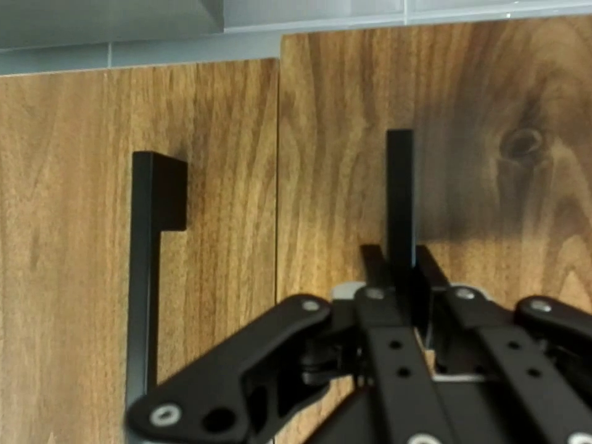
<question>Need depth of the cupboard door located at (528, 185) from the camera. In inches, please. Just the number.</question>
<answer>7.6</answer>
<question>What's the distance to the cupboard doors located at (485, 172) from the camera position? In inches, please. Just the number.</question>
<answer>7.8</answer>
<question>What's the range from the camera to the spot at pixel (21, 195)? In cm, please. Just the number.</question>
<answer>25.2</answer>
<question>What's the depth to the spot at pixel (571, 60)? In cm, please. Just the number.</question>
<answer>19.3</answer>
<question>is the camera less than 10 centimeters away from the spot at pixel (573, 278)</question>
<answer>no</answer>
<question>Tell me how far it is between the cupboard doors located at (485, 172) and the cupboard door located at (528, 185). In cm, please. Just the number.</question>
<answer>1.9</answer>
